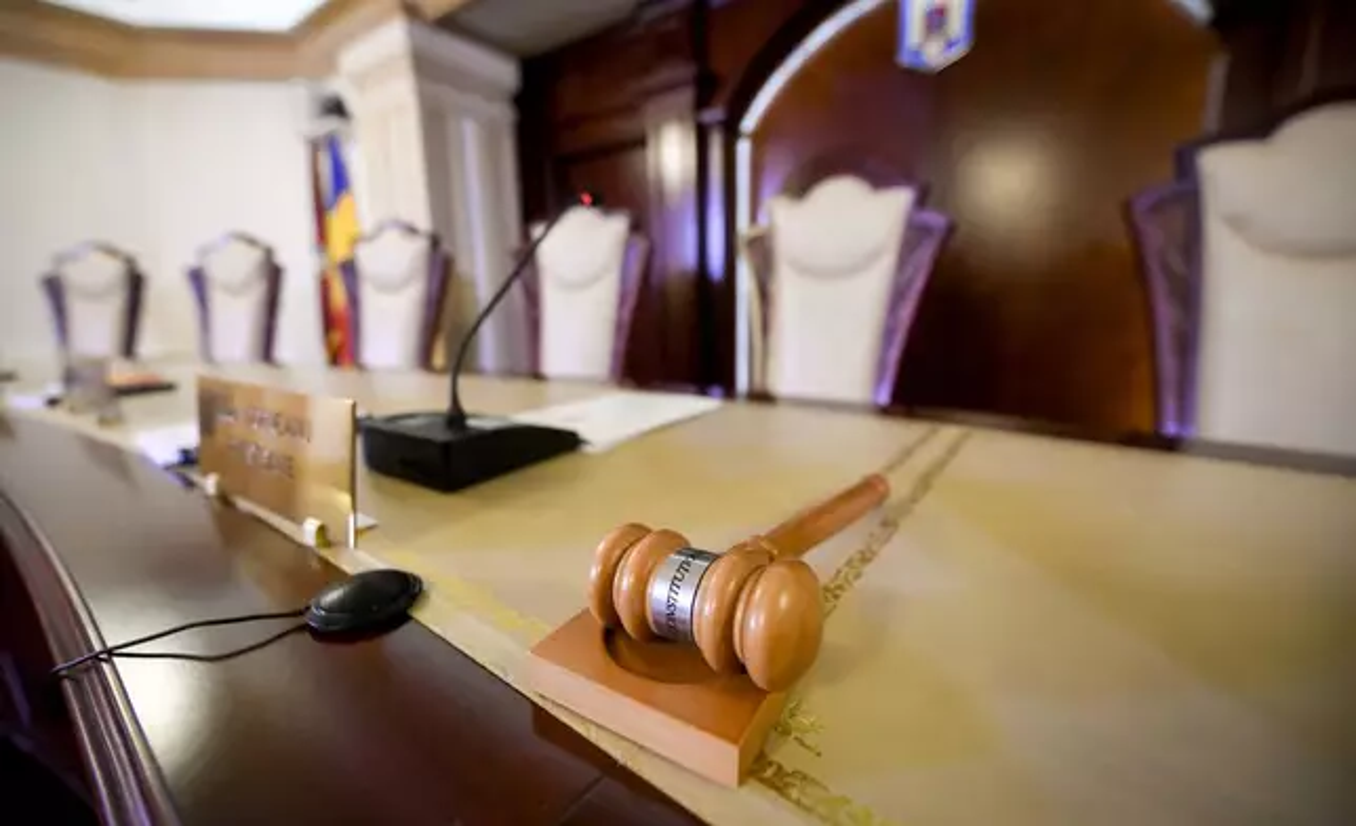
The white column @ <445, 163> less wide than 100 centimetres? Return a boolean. true
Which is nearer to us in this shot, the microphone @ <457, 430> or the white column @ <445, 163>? the microphone
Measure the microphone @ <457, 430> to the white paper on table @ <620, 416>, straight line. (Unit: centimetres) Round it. ~36 centimetres
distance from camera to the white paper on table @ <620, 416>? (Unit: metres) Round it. ~1.21 metres
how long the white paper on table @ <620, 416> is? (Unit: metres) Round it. ~0.33 metres
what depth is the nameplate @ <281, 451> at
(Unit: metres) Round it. ~0.73 metres
